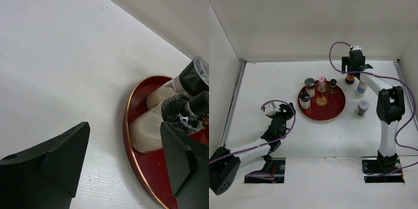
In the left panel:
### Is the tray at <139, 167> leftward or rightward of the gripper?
right

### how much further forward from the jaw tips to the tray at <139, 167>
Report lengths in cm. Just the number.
1.8

